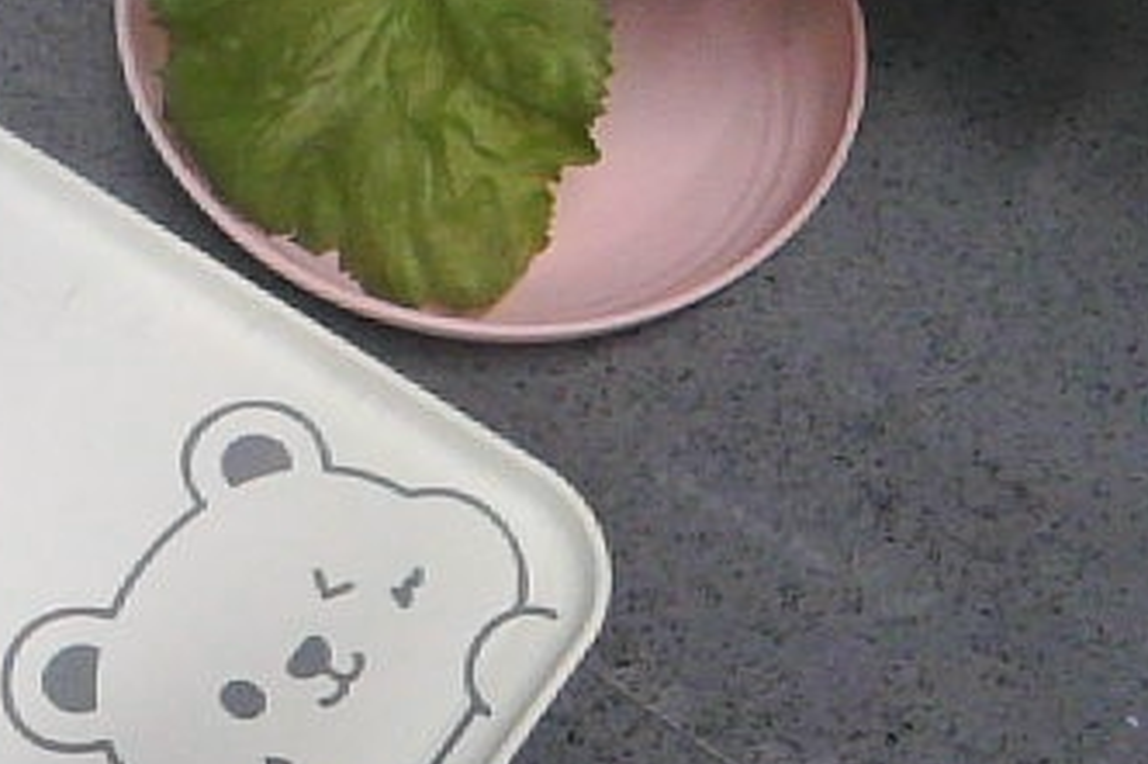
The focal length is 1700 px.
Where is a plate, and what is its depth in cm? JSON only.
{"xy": [745, 50], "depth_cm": 47.6}
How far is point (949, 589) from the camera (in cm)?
42.6
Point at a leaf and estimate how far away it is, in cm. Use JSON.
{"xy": [389, 32], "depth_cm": 41.4}
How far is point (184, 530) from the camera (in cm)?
41.0
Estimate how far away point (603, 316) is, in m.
0.428
